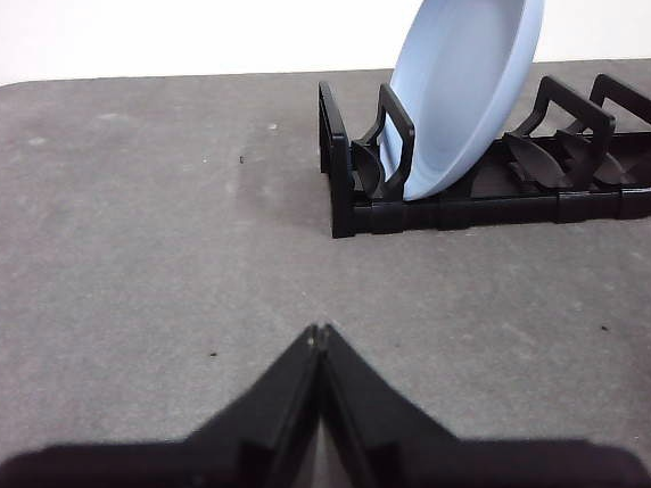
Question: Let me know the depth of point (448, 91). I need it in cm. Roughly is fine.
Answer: 40 cm

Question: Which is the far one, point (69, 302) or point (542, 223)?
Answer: point (542, 223)

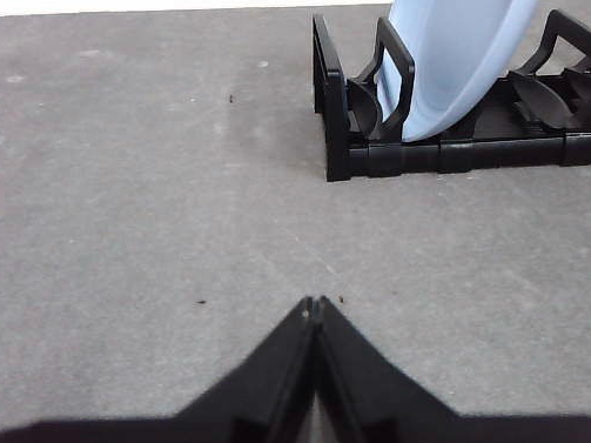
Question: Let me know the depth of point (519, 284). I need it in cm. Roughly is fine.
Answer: 29 cm

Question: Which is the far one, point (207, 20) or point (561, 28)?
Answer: point (207, 20)

